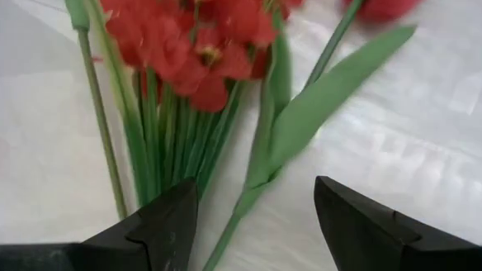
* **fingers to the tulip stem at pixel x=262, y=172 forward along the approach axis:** 0.021 meters
